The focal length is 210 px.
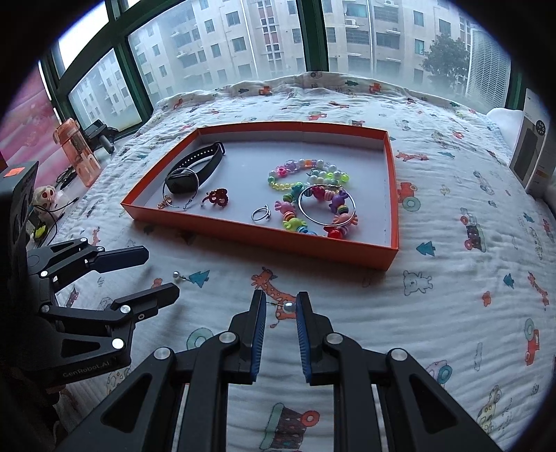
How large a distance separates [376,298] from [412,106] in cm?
45.2

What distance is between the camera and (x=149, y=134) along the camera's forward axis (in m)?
0.458

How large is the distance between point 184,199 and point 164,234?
0.178 feet

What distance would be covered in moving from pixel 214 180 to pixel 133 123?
0.779 meters

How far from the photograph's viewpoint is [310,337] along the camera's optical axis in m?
0.080

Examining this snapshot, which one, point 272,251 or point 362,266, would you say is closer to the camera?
point 362,266

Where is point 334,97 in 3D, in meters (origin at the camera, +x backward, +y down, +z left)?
(-0.381, -0.314, -0.120)

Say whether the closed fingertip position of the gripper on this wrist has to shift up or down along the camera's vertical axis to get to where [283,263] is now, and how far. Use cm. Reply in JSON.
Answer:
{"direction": "up", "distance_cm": 1.9}

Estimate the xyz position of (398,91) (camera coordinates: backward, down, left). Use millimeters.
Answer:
(-372, -372, -298)

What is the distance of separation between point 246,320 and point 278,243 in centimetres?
8.1

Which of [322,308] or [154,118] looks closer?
[322,308]

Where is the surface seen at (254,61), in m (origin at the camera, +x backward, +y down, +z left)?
(-0.428, -0.489, 0.068)

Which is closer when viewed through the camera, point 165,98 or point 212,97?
point 212,97

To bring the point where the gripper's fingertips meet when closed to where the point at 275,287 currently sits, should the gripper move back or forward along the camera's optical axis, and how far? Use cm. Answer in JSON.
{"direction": "forward", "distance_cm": 2.6}

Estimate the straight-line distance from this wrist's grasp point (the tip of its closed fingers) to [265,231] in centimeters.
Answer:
5.0

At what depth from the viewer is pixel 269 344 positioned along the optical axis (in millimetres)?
130

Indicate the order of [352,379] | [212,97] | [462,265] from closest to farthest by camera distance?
1. [352,379]
2. [462,265]
3. [212,97]

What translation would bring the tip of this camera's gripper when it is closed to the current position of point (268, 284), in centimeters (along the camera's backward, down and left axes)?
(-2.9, -0.4, 0.9)

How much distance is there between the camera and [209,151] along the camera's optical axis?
286mm

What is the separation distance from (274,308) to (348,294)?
53mm

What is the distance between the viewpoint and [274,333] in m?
0.134

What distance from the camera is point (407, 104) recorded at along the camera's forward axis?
342 mm

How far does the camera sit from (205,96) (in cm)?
48.3

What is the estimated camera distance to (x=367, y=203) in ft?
0.626

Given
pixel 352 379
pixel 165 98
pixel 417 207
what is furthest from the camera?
pixel 165 98

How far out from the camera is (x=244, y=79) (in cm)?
47.8
